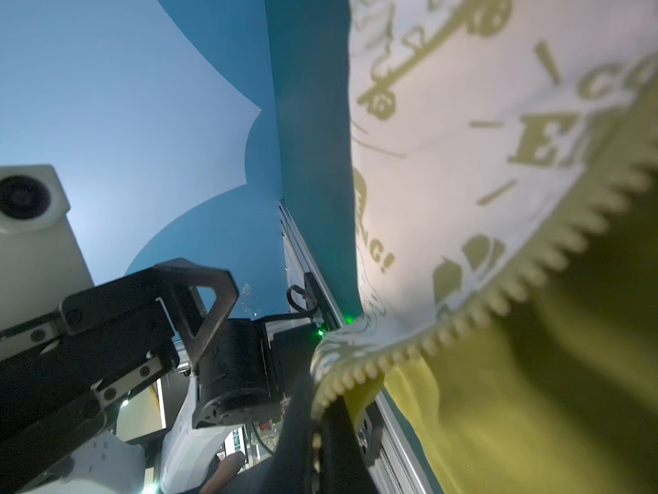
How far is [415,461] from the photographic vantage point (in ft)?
0.63

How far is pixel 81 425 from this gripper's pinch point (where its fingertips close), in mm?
122

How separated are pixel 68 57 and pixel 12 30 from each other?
61mm

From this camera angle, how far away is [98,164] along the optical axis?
42.3 centimetres

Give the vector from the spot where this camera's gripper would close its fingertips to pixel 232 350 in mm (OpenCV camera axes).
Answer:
(-81, 43, 156)

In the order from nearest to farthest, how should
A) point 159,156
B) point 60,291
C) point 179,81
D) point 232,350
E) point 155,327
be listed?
point 60,291
point 155,327
point 232,350
point 179,81
point 159,156

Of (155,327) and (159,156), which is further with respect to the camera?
(159,156)

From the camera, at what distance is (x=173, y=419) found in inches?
12.91

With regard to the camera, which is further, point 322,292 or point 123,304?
point 322,292

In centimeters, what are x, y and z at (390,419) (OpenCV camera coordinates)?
(4.3, 11.4, 21.0)

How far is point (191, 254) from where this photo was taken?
0.55 meters

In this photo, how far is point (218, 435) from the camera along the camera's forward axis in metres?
0.30

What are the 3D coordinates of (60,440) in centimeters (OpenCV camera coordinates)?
(-12.3, 8.3, 12.4)

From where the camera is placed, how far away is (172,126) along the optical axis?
0.43m

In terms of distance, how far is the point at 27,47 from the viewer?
331mm

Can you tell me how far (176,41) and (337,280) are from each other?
0.41m

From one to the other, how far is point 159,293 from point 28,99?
1.425 ft

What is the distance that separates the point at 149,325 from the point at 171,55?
41.0cm

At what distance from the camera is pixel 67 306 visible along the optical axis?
13.7 cm

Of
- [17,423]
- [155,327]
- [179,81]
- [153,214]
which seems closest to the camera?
[17,423]

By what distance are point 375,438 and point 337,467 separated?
20.8 cm

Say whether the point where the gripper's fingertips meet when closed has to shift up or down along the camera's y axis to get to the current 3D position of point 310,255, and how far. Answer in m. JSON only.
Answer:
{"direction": "up", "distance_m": 0.035}

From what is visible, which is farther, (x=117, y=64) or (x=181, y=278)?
(x=117, y=64)

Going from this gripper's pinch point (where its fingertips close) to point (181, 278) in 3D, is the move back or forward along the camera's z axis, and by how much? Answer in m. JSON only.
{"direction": "forward", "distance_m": 0.059}

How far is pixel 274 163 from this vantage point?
527 mm

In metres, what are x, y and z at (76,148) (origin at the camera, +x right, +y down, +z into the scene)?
(-0.402, -0.146, 0.402)

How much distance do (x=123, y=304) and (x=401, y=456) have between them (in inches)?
8.15
